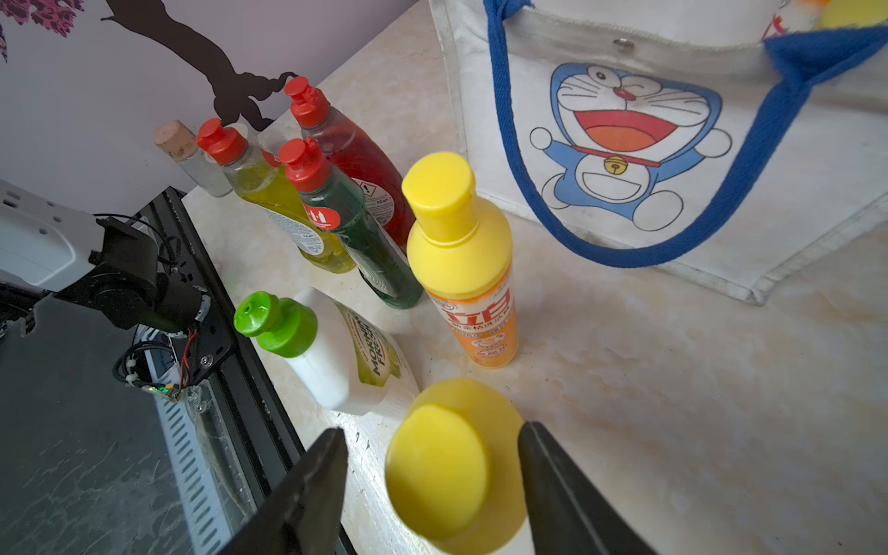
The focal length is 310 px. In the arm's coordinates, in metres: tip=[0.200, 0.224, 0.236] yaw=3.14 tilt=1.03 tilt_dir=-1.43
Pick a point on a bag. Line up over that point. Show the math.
Bag: pixel (633, 133)
Where the gripper would land: (434, 444)
Gap right in the picture ≈ 0.143 m
Gap up in the picture ≈ 0.210 m
Picture right, in the arm's axes = (cos(yaw), sin(yaw)) = (cos(3.14), sin(3.14)) = (-1.000, 0.002)
Picture up, in the arm's axes = (-sin(yaw), cos(yaw)) = (-0.002, -1.000)
Move = gap right × picture right + gap up × picture up = 0.143 × (-1.000, 0.002) + 0.210 × (-0.002, -1.000) = (-0.143, -0.210) m
New position = tip + move = (0.200, 0.224) + (-0.143, -0.210) = (0.057, 0.014) m
Distance to move = √((-0.143)² + (-0.210)²) = 0.254 m
Lined up before moving (within 0.02 m)? 0.254 ≥ 0.02, so no
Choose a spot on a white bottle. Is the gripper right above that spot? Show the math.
White bottle: pixel (343, 357)
Where the gripper would land: (434, 444)
Gap right in the picture ≈ -0.079 m
Gap up in the picture ≈ 0.052 m
Picture right, in the arm's axes = (cos(yaw), sin(yaw)) = (cos(3.14), sin(3.14)) = (-1.000, 0.002)
Picture up, in the arm's axes = (-sin(yaw), cos(yaw)) = (-0.002, -1.000)
Move = gap right × picture right + gap up × picture up = -0.079 × (-1.000, 0.002) + 0.052 × (-0.002, -1.000) = (0.079, -0.052) m
New position = tip + move = (0.200, 0.224) + (0.079, -0.052) = (0.279, 0.172) m
Distance to move = √(0.079² + (-0.052)²) = 0.095 m
Lined up (within 0.02 m)? 0.095 ≥ 0.02, so no
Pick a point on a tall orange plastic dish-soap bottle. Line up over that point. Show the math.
Tall orange plastic dish-soap bottle: pixel (460, 234)
Where the gripper would land: (434, 444)
Gap right in the picture ≈ 0.011 m
Gap up in the picture ≈ 0.074 m
Picture right, in the arm's axes = (cos(yaw), sin(yaw)) = (cos(3.14), sin(3.14)) = (-1.000, 0.002)
Picture up, in the arm's axes = (-sin(yaw), cos(yaw)) = (-0.002, -1.000)
Move = gap right × picture right + gap up × picture up = 0.011 × (-1.000, 0.002) + 0.074 × (-0.002, -1.000) = (-0.011, -0.074) m
New position = tip + move = (0.200, 0.224) + (-0.011, -0.074) = (0.189, 0.150) m
Distance to move = √((-0.011)² + (-0.074)²) = 0.075 m
Lined up before moving (within 0.02 m)? 0.075 ≥ 0.02, so no
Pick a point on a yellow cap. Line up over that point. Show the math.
Yellow cap: pixel (439, 181)
Where the gripper would land: (434, 444)
Gap right in the picture ≈ 0.006 m
Gap up in the picture ≈ 0.083 m
Picture right, in the arm's axes = (cos(yaw), sin(yaw)) = (cos(3.14), sin(3.14)) = (-1.000, 0.002)
Picture up, in the arm's axes = (-sin(yaw), cos(yaw)) = (-0.002, -1.000)
Move = gap right × picture right + gap up × picture up = 0.006 × (-1.000, 0.002) + 0.083 × (-0.002, -1.000) = (-0.006, -0.083) m
New position = tip + move = (0.200, 0.224) + (-0.006, -0.083) = (0.194, 0.141) m
Distance to move = √((-0.006)² + (-0.083)²) = 0.083 m
Lined up before moving (within 0.02 m)? 0.083 ≥ 0.02, so no
